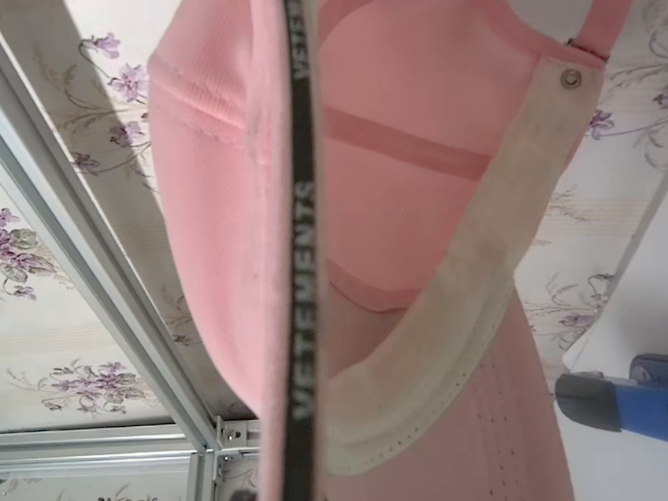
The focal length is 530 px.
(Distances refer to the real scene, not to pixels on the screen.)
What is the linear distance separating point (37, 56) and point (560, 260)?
0.400 meters

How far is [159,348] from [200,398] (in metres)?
0.130

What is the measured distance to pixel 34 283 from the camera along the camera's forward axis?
1.497 ft

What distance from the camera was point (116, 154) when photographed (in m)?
0.352

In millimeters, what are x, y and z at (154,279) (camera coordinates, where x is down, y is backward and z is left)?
(23, -463, 163)

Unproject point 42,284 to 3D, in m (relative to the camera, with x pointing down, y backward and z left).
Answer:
(0.028, -0.460, 0.265)

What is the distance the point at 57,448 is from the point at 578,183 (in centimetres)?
64.9

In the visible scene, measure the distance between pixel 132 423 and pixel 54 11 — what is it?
1.714 feet

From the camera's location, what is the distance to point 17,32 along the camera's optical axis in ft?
0.921

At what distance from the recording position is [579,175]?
1.219 ft

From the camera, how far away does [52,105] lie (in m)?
0.319

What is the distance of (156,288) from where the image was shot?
47.3 cm

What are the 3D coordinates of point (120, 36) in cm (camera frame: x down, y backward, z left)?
(-11.5, -28.7, 12.3)

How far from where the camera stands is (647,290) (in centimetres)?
36.8

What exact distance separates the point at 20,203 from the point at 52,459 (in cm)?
46.8

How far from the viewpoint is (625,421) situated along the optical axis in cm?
31.2

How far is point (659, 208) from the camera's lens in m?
0.344
